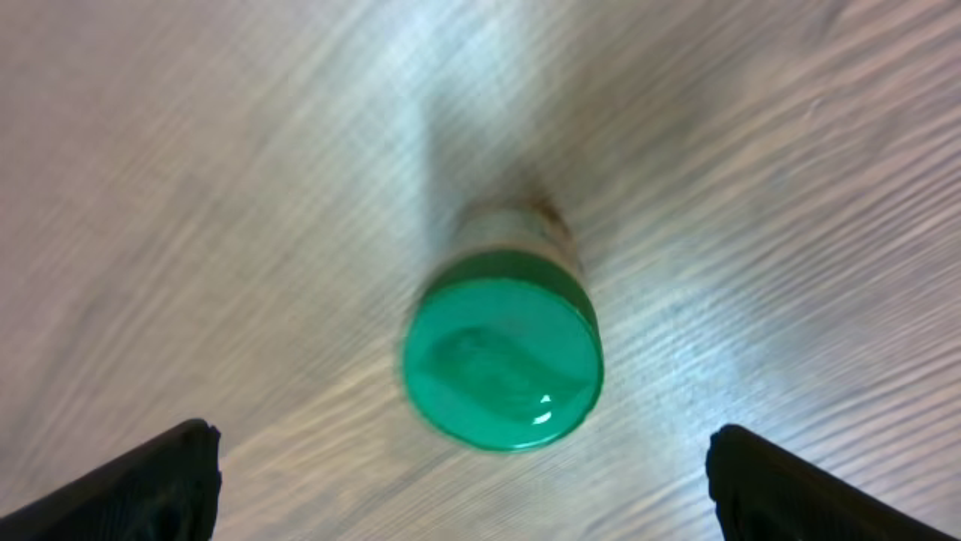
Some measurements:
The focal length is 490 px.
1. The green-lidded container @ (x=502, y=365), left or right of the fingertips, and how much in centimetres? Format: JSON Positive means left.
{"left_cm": -0.8}
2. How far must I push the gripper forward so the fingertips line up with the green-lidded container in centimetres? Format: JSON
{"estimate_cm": 5.8}
